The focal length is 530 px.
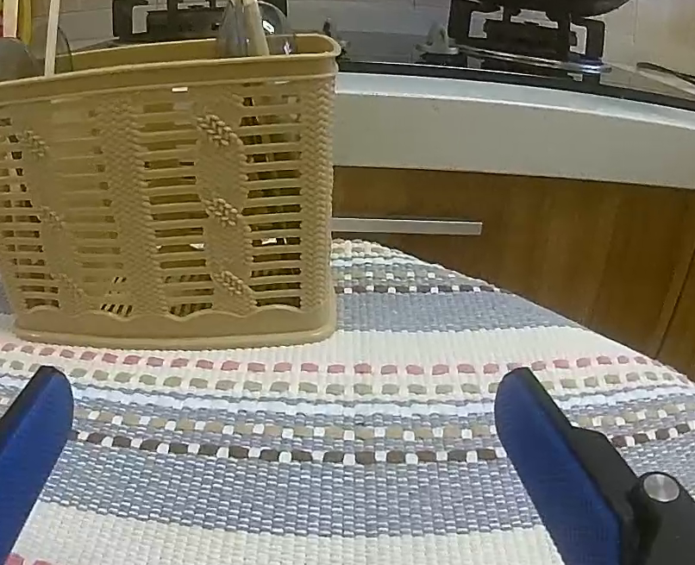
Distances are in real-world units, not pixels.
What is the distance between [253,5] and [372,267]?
173 mm

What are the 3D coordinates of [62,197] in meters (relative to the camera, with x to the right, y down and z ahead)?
(-0.132, -0.038, 0.219)

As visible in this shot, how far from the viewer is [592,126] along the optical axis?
0.338 meters

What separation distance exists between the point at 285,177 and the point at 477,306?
5.65 inches

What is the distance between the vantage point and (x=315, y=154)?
22.5cm

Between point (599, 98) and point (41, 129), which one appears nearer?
point (41, 129)

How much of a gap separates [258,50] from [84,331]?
0.175 meters

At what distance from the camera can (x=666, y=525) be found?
61 millimetres

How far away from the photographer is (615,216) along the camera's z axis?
1.298 feet

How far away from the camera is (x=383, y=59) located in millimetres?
419

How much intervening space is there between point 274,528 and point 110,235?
0.494 ft

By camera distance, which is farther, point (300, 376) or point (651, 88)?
point (651, 88)

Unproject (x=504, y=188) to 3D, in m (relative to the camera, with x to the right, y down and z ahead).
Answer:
(0.117, -0.067, 0.374)

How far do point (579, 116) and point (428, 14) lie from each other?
61.1cm

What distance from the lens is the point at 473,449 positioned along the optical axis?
21.8 centimetres

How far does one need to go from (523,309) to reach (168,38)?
1.587ft

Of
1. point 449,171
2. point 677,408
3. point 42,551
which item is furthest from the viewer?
point 449,171

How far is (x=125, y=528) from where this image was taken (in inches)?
6.89

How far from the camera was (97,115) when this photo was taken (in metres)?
0.199

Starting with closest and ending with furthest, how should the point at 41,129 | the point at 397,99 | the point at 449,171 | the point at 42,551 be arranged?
1. the point at 42,551
2. the point at 41,129
3. the point at 397,99
4. the point at 449,171

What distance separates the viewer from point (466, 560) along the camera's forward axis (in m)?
0.173

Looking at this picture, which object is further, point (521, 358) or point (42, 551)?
point (521, 358)

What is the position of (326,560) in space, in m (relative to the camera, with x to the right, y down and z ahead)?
(-0.005, 0.100, 0.173)
